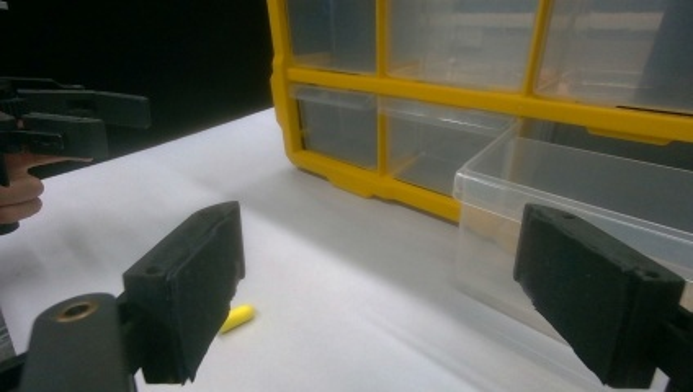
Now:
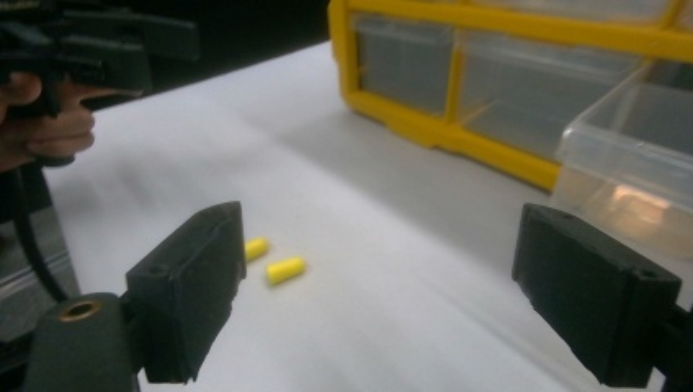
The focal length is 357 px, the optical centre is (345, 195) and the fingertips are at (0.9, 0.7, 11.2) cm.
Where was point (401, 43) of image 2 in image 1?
[336, 108]
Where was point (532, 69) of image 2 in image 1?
[442, 127]
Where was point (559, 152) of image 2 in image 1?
[454, 193]
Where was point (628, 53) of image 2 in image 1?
[505, 113]
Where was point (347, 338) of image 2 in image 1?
[294, 375]
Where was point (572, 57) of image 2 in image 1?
[468, 118]
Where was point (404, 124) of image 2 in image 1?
[344, 178]
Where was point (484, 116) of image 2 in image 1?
[412, 167]
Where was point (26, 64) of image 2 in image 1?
out of view
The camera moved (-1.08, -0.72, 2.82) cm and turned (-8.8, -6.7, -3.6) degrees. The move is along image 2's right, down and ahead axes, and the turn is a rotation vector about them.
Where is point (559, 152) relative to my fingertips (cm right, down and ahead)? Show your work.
In image 1: (454, 193)
Lens distortion: small
With the camera's turn undone = (454, 193) rotated by (8.8, 6.7, 3.6) degrees = (505, 145)
Shift in x = 505 − 559 = -54 px
Pixels from centre = 505 − 345 = 160 px
Depth = (focal length × move right − pixels from centre × move ahead) / shift = (357 × (-1.08) − 160 × 2.82) / (-54) = (-385.56 − 451.2) / (-54) = -836.76 / (-54) = 15.5 cm
Right of the camera = (x − centre x) × depth / focal length = (559 − 345) × 15.5 / 357 = 9.3 cm
Down from the camera = (y − centre y) × depth / focal length = (152 − 195) × 15.5 / 357 = -1.9 cm
Offset = (right, down, depth) − fingertips = (9.3, -1.9, 15.5) − (0.9, 0.7, 11.2) = (8.4, -2.6, 4.3) cm
Would closing now pinch that exact spot? no
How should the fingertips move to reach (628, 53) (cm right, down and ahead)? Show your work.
In image 1: (505, 113)
Lens distortion: small
With the camera's turn undone = (505, 113) rotated by (8.8, 6.7, 3.6) degrees = (575, 58)
Shift in x = 575 − 628 = -53 px
Pixels from centre = 575 − 345 = 230 px
Depth = (focal length × move right − pixels from centre × move ahead) / shift = (357 × (-1.08) − 230 × 2.82) / (-53) = (-385.56 − 648.6) / (-53) = -1034.16 / (-53) = 19.5 cm
Right of the camera ≈ 15.6 cm
Down from the camera ≈ -7.9 cm
Offset = (right, down, depth) − fingertips = (15.6, -7.9, 19.5) − (0.9, 0.7, 11.2) = (14.7, -8.6, 8.3) cm
Would closing now pinch that exact spot? no
